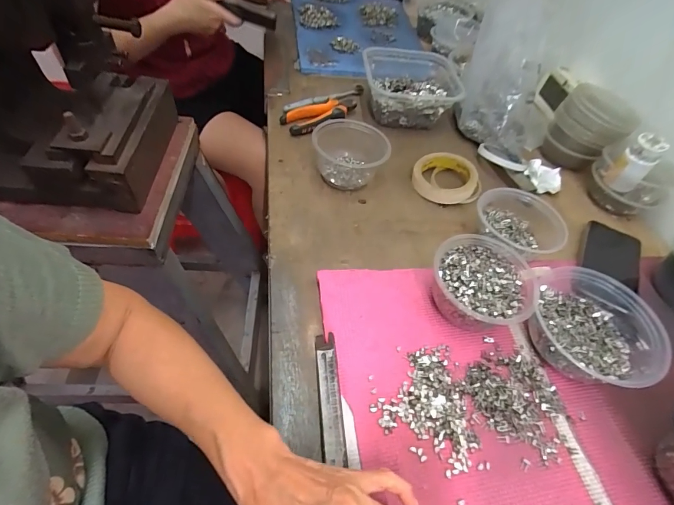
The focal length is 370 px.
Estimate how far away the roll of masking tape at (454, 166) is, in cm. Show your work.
Opposite edges: (411, 178), (479, 178)
Physical size ~ 11.0 cm
Apparent size = 479 - 411 = 68 px
Distance from the camera = focal length * physical size / apparent size = 370 * 11.0 / 68 = 59.9 cm
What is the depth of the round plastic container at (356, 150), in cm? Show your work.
Opposite edges: (313, 146), (391, 146)
Physical size ~ 12.1 cm
Apparent size = 391 - 313 = 78 px
Distance from the camera = focal length * physical size / apparent size = 370 * 12.1 / 78 = 57.4 cm
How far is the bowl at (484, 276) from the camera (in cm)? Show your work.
Opposite edges: (432, 284), (536, 284)
Physical size ~ 12.2 cm
Apparent size = 536 - 432 = 104 px
Distance from the camera = focal length * physical size / apparent size = 370 * 12.2 / 104 = 43.4 cm
